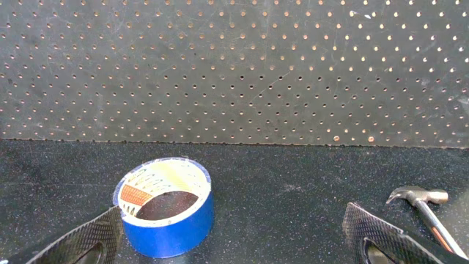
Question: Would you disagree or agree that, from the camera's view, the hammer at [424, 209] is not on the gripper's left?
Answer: Agree.

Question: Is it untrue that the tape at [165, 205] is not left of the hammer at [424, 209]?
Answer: Yes.

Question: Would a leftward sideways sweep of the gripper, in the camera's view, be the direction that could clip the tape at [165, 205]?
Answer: Yes.

